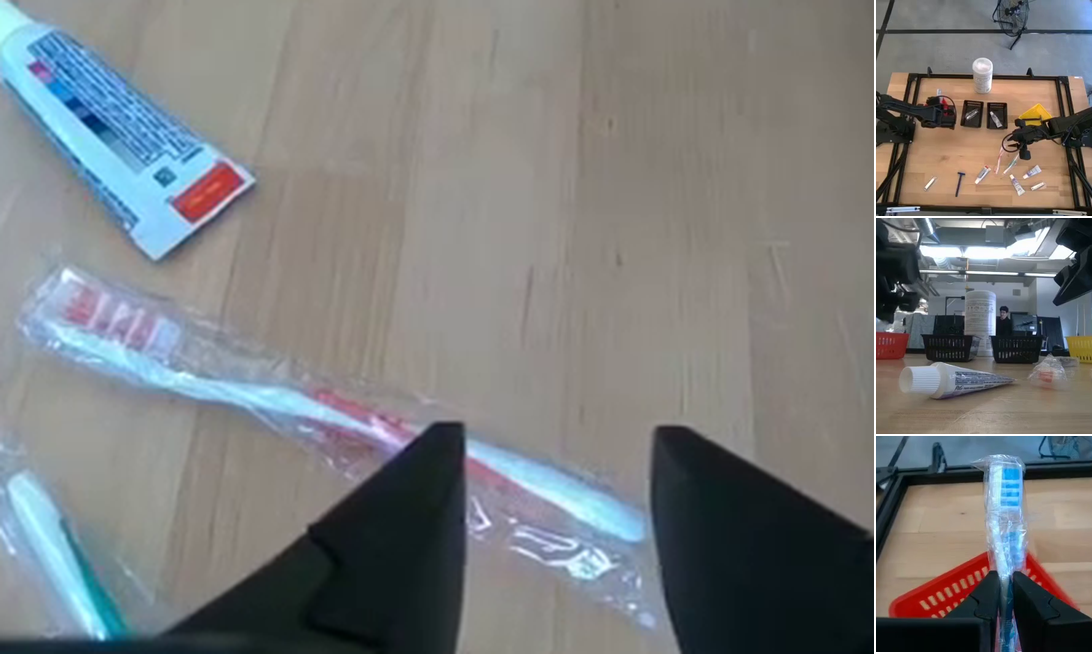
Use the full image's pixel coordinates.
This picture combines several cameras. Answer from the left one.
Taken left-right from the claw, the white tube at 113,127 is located 11.8 cm left.
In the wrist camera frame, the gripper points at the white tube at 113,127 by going up.
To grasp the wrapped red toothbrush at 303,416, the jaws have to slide left.
